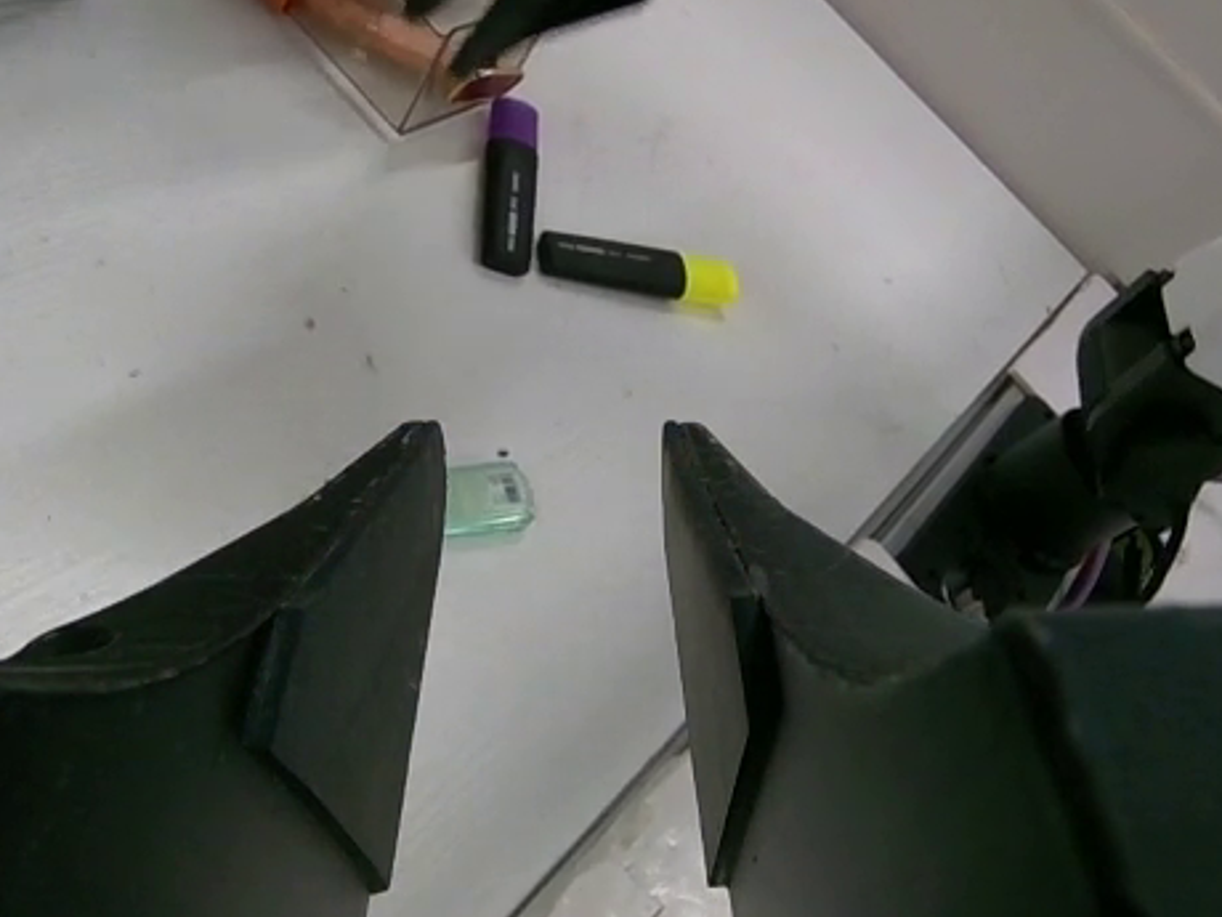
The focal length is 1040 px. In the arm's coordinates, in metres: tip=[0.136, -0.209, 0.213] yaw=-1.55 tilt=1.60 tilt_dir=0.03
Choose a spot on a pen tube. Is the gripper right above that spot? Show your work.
Pen tube: at (622, 267)
Going straight down, the gripper lands at: (226, 824)
Error right in the image ≈ 0.128 m
Error up in the image ≈ 0.259 m
Image right, in the arm's axes = (cos(yaw), sin(yaw)) = (cos(-1.55), sin(-1.55)) = (0.021, -1.000)
Image up, in the arm's axes = (-sin(yaw), cos(yaw)) = (1.000, 0.021)
Move = error right × image right + error up × image up = 0.128 × (0.021, -1.000) + 0.259 × (1.000, 0.021) = (0.262, -0.123) m
Target = tip + move = (0.136, -0.209) + (0.262, -0.123) = (0.398, -0.332) m
Length of the move = √(0.262² + (-0.123)²) = 0.289 m
Lined up (within 0.02 m)? 0.289 ≥ 0.02, so no
